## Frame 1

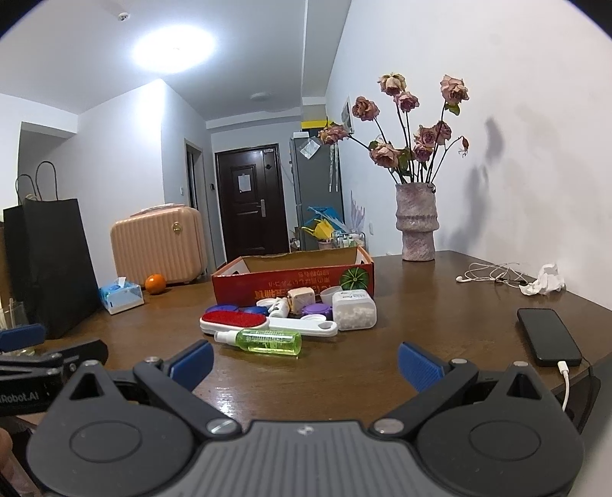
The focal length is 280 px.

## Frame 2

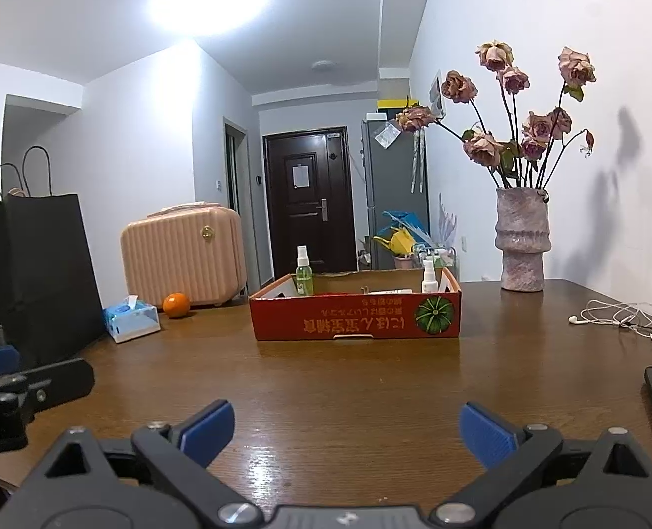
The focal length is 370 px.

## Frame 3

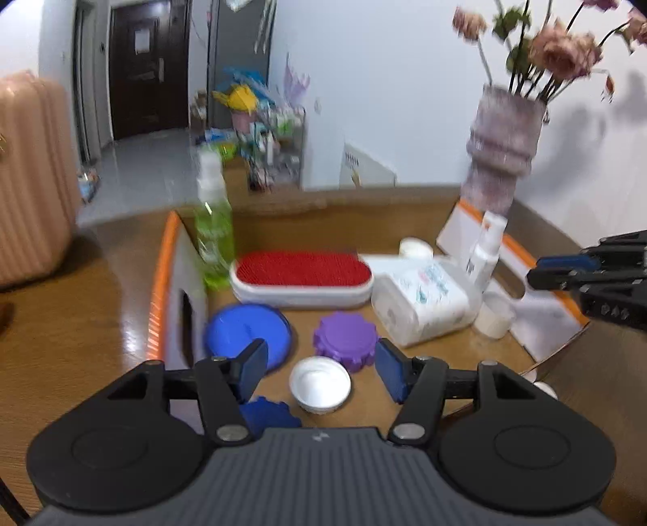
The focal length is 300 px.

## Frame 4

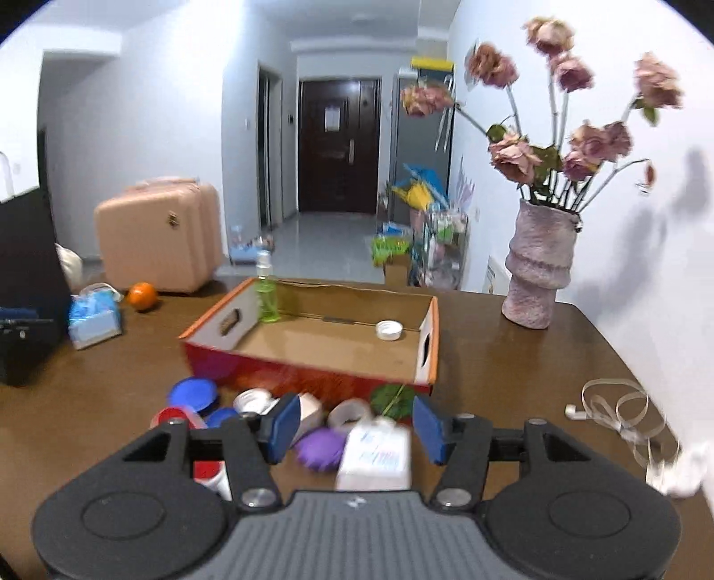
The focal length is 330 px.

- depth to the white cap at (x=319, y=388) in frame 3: 0.196 metres
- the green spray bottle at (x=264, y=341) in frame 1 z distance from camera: 0.373 metres
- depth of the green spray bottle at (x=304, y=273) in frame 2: 0.754 metres
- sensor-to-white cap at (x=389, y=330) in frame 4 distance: 0.541 metres
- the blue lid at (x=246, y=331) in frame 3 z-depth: 0.226 metres
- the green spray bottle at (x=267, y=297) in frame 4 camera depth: 0.562 metres
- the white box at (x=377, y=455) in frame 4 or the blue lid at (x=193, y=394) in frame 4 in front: the white box
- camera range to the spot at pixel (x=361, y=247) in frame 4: 3.461 metres
